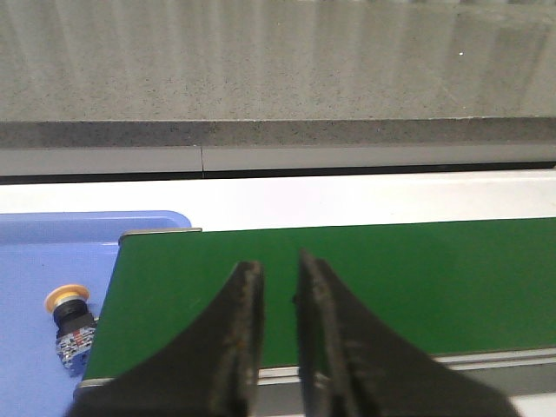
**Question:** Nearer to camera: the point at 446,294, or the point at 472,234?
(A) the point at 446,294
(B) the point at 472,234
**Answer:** A

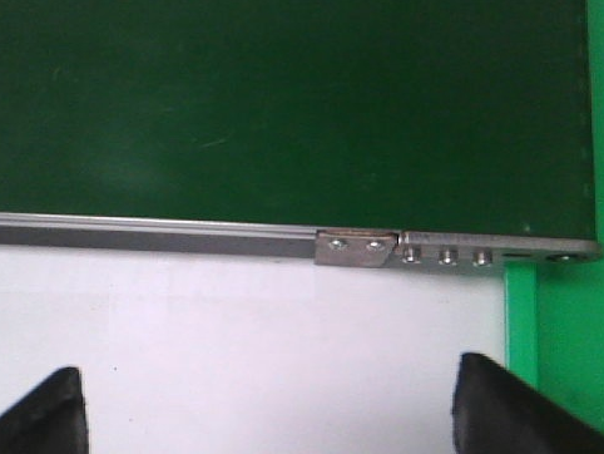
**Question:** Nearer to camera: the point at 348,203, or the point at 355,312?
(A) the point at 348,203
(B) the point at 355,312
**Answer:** A

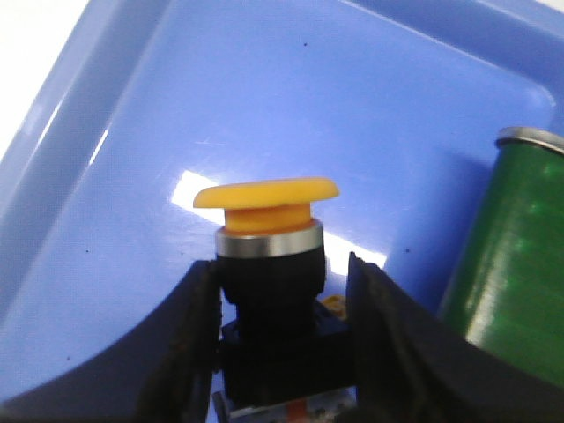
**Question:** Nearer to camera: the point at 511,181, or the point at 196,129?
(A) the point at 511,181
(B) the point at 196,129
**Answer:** A

